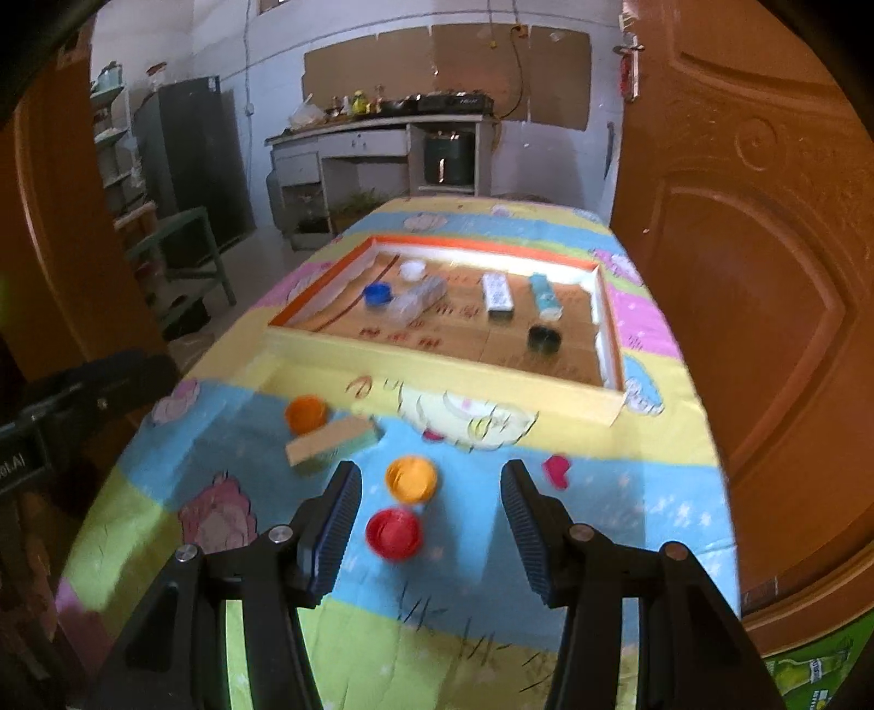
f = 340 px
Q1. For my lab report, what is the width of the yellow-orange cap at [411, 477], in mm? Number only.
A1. 32

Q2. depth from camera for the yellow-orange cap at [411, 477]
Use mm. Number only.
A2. 198

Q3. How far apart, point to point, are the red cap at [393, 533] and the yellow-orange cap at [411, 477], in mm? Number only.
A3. 38

